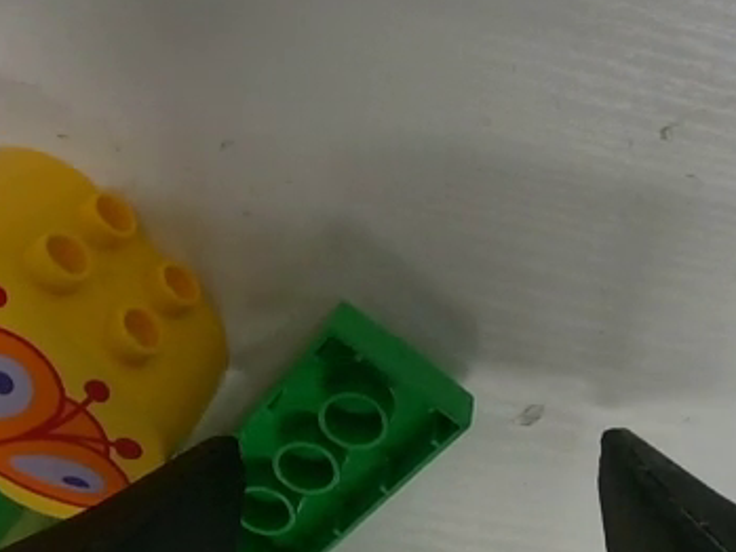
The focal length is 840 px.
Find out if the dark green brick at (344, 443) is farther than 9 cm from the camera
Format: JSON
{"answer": true}
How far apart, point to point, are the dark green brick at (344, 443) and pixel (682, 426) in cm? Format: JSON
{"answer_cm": 6.5}
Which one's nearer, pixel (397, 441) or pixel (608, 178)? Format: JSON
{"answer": "pixel (608, 178)"}
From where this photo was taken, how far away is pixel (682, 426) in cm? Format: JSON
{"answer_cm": 15.5}
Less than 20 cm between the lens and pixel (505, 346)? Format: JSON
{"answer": true}
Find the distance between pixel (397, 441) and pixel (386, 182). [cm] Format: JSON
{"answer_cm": 4.9}
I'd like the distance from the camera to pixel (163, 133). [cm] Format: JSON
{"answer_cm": 14.8}
